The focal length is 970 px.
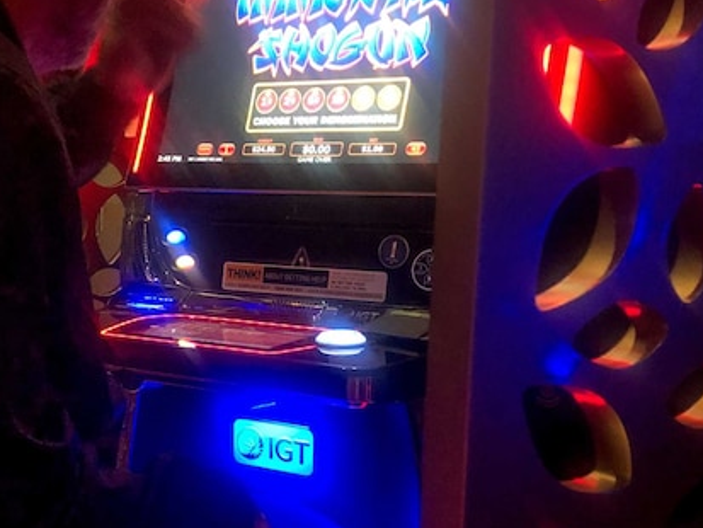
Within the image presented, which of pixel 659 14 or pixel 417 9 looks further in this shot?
pixel 417 9

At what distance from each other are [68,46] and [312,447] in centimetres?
60

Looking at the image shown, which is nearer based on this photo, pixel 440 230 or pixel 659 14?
pixel 440 230

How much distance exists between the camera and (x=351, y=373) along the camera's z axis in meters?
1.09

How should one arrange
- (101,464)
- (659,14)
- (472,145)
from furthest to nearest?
(101,464)
(659,14)
(472,145)

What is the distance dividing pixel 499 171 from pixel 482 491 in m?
0.17

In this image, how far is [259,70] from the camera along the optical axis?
1.46m

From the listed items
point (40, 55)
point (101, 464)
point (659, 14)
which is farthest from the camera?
point (40, 55)

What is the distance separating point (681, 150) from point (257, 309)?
33.4 inches

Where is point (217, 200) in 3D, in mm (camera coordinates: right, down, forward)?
(-199, -94, 1418)

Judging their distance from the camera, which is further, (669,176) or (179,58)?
(179,58)

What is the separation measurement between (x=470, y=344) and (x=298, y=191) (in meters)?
0.85

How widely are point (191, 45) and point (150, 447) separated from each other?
2.06 feet

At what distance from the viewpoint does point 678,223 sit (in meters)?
0.64

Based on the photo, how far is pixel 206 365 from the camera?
1.16m

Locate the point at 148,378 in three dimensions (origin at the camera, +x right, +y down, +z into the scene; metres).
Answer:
(-0.27, 0.15, 1.26)

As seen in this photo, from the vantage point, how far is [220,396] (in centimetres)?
136

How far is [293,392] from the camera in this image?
1.15 m

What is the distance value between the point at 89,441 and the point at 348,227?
1.66 ft

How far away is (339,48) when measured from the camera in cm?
141

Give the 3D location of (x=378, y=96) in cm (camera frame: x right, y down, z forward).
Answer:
(4, -23, 135)

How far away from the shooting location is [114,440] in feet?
3.50

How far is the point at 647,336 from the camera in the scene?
0.61 m
